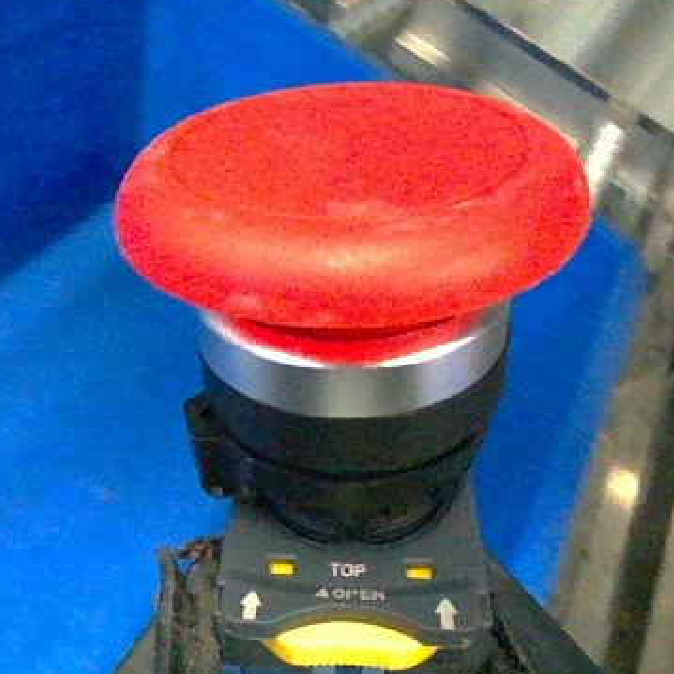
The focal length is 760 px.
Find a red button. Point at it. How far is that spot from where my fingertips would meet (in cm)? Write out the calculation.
Where the fingertips would meet: pixel (345, 576), depth ≈ 10.0 cm
Red button: pixel (353, 228), depth ≈ 6.2 cm
Ahead = object depth - fingertip depth = 6.2 - 10.0 = -3.8 cm
Right of the fingertips ≈ -0.2 cm
Down from the fingertips ≈ -3.7 cm
Total distance = √(ahead² + right² + down²) = √((-3.8)² + (-0.2)² + (-3.7)²) = 5.3 cm
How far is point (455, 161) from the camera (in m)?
0.07
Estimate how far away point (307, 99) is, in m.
0.08
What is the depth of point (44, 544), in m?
0.36
